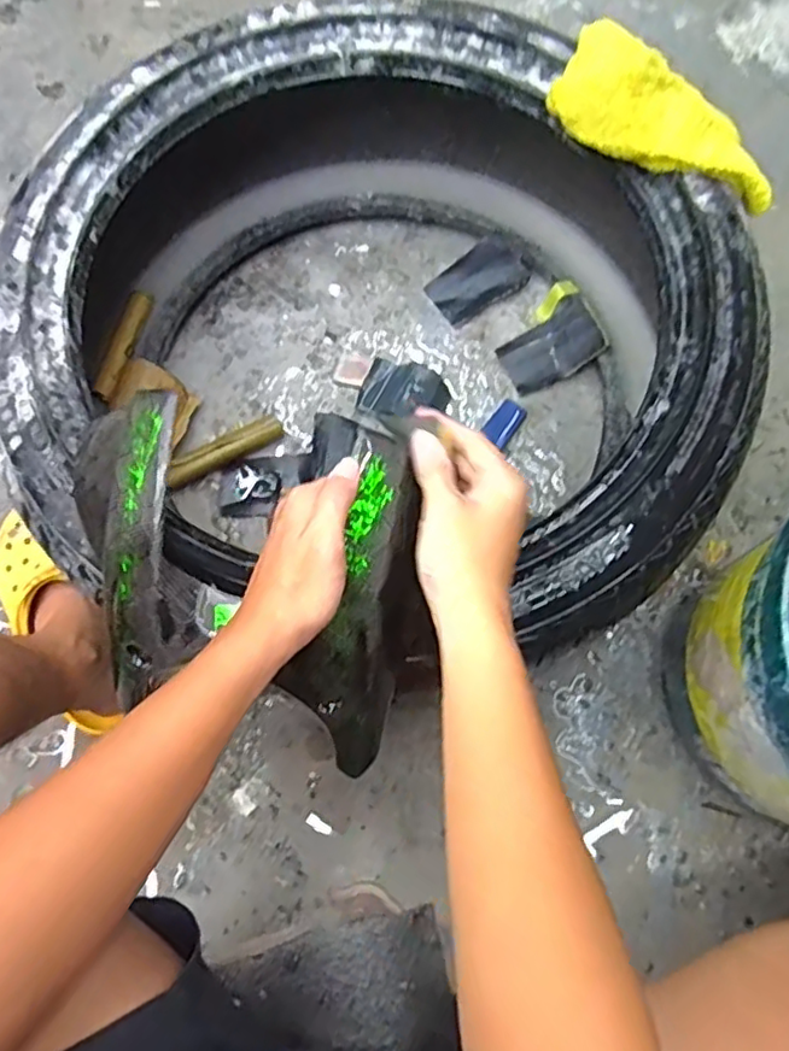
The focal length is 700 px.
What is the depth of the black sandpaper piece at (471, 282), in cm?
85.7
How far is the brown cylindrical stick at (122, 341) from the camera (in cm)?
80.9
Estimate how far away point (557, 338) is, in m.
0.821
